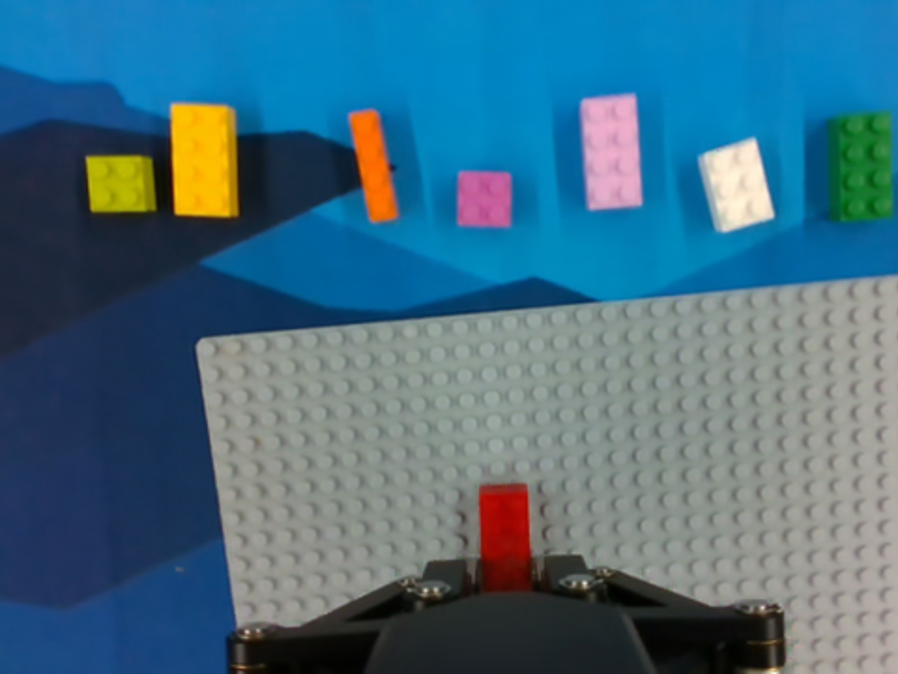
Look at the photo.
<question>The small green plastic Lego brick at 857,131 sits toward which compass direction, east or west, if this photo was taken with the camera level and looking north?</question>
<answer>east</answer>
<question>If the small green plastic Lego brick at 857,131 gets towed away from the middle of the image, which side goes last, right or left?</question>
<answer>left</answer>
